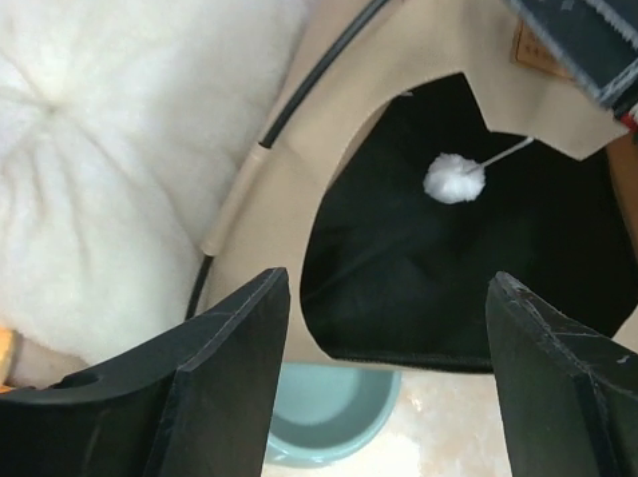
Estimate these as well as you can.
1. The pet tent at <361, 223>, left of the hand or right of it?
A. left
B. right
A. left
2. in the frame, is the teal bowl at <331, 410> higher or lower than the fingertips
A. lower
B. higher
A. lower
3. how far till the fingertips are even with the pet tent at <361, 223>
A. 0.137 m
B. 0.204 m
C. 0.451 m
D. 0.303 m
B. 0.204 m
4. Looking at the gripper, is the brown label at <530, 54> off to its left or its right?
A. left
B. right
B. right
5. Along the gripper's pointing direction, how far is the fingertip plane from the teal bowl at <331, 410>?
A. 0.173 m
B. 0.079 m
B. 0.079 m
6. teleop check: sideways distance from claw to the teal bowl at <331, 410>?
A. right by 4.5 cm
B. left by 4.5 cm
B. left by 4.5 cm
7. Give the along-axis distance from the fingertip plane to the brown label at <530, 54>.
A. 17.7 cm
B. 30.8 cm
A. 17.7 cm
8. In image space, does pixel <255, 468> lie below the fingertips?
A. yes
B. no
A. yes
